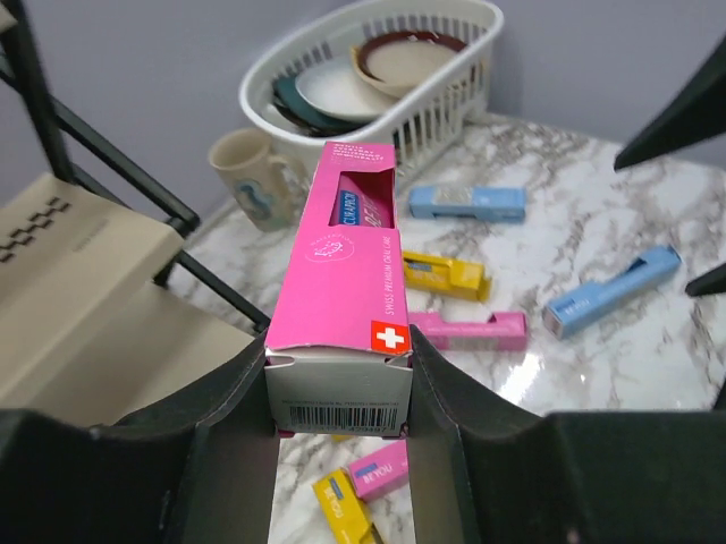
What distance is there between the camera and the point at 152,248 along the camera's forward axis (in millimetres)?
396

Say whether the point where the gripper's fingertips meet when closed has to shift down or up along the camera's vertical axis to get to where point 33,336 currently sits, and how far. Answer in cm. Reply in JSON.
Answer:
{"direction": "down", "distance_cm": 3.0}

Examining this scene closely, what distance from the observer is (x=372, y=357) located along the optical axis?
0.108 m

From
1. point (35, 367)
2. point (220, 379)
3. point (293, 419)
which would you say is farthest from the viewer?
point (35, 367)

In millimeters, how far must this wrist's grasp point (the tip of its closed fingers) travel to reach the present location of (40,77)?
345

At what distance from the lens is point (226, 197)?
80.3cm

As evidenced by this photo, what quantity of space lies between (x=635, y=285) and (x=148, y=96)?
2.250 feet

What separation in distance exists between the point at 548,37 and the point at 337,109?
351 millimetres

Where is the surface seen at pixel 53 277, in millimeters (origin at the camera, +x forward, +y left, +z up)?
(406, 289, 0)

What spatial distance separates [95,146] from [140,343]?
0.299 m

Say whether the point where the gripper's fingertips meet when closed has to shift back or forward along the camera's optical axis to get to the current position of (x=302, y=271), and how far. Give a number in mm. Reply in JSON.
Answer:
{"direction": "back", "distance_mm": 21}

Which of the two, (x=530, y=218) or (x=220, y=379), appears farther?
(x=530, y=218)

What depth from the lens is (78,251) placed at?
0.422 metres

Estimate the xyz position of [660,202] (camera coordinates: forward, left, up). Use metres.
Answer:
(0.596, -0.400, 0.102)

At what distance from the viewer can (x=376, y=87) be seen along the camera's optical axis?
0.686 m

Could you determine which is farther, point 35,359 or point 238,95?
point 238,95

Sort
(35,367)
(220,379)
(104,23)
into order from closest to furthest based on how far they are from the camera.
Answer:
(220,379), (35,367), (104,23)

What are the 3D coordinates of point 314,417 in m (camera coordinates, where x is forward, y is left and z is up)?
(0.118, 0.014, -0.037)

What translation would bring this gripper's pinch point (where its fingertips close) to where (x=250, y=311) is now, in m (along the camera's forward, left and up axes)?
(0.429, 0.145, -0.025)

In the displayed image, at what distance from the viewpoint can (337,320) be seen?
112 mm

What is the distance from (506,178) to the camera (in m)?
0.684

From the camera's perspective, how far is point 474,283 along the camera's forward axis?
541mm

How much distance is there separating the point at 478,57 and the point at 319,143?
11.02 inches

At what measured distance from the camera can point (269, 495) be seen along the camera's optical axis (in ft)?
0.331

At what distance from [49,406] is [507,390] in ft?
1.895

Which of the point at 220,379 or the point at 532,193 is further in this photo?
the point at 532,193

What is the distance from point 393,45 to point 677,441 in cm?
85.6
